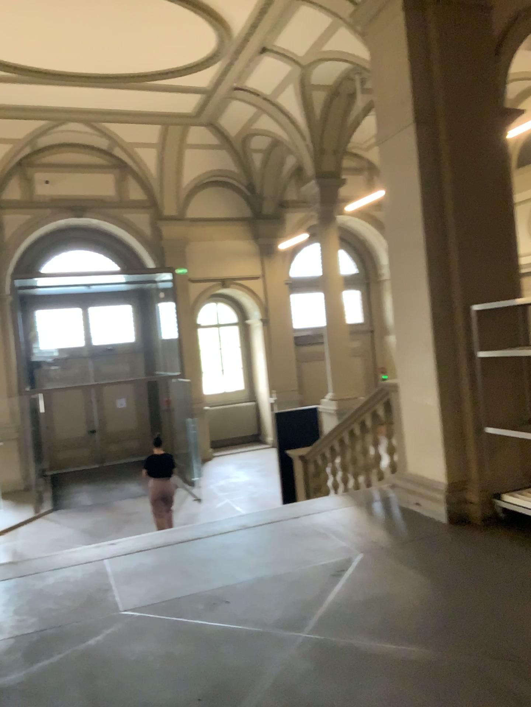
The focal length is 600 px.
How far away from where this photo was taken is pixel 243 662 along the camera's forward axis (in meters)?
2.82

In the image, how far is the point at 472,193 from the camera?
15.1 feet

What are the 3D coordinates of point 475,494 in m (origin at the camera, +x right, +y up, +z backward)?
(1.63, -1.12, -4.66)

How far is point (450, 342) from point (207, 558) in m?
2.44

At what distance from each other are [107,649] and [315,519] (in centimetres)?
222

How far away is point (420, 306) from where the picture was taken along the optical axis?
4.87 metres

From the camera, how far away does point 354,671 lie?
2.68 metres

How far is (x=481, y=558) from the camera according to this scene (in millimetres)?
3836

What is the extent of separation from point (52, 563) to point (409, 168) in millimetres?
4076

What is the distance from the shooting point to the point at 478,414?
4.68m

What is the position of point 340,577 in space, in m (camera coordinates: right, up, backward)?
(0.46, -1.41, -3.72)

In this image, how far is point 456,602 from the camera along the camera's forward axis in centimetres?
326

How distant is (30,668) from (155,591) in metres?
0.92

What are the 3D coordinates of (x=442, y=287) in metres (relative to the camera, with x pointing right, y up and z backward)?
(1.37, 0.50, -4.64)

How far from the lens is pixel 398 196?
4.80 meters

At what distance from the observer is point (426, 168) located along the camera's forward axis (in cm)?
469

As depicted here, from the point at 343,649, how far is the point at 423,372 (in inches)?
104
